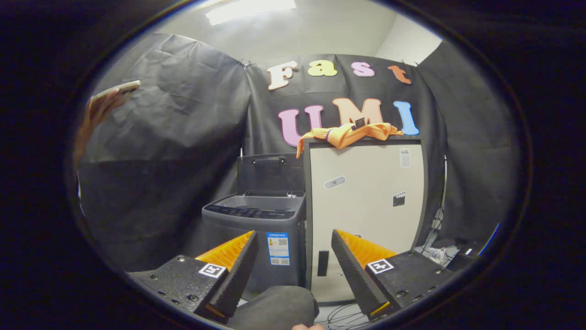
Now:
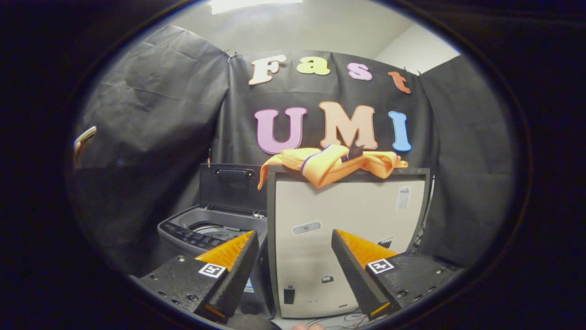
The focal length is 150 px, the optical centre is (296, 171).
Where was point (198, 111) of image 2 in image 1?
[229, 114]
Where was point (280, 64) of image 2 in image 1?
[293, 69]
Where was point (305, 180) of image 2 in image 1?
[329, 146]
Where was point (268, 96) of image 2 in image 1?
[288, 98]
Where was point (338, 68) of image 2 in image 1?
[343, 68]
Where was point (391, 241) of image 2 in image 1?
[404, 197]
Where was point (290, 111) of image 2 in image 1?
[308, 109]
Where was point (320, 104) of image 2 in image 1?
[333, 101]
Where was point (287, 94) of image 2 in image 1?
[304, 95]
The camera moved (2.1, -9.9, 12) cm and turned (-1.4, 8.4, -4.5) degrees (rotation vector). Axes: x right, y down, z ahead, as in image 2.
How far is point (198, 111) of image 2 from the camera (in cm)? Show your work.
In image 1: (229, 114)
Lens distortion: too large to triangulate
Depth by eye ≈ 60.9 cm
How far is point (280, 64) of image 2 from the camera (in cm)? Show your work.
In image 1: (293, 69)
Lens distortion: too large to triangulate
Depth by eye ≈ 82.4 cm
